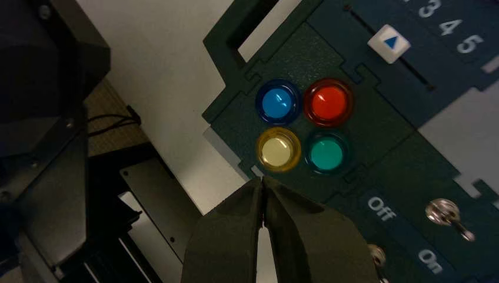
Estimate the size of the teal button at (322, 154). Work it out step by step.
Real size ~ 2.0 cm
Edge pixels: (311, 161), (340, 146)
Size in pixels = sqrt((340 - 311)**2 + (161 - 146)**2) = 33 px
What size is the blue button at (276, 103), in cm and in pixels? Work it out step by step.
Real size ~ 1.9 cm
Edge pixels: (276, 88), (276, 118)
Size in pixels = 118 - 88 = 30 px
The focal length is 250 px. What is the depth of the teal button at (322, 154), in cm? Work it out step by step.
Depth = focal length * real size / size in pixels = 250 * 2.0 / 33 = 15.2 cm
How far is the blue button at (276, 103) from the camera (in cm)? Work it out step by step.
Depth = focal length * real size / size in pixels = 250 * 1.9 / 30 = 15.8 cm
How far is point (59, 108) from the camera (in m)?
0.199
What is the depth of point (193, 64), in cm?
27.9
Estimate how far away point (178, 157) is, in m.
0.304
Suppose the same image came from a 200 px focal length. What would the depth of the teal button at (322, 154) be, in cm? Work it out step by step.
Depth = focal length * real size / size in pixels = 200 * 2.0 / 33 = 12.1 cm
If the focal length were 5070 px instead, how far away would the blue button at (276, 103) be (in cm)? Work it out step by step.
Depth = focal length * real size / size in pixels = 5070 * 1.9 / 30 = 321.1 cm
